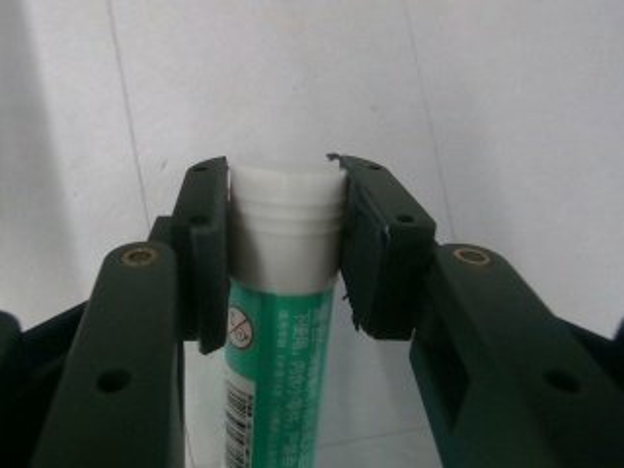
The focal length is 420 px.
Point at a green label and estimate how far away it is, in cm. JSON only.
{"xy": [277, 324], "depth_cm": 9.4}
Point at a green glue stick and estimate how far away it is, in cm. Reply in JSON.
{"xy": [285, 197], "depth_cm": 8.5}
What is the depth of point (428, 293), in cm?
7.7
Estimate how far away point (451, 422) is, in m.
0.068
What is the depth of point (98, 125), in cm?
13.6
